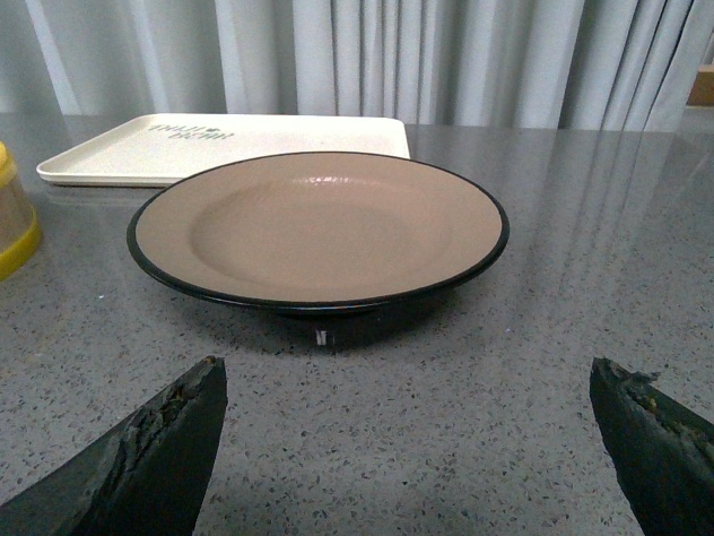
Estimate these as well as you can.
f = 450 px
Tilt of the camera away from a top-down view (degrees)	60
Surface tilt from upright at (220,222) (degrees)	54
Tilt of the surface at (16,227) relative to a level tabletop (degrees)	89
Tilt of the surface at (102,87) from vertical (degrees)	2
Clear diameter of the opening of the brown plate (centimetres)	19.9
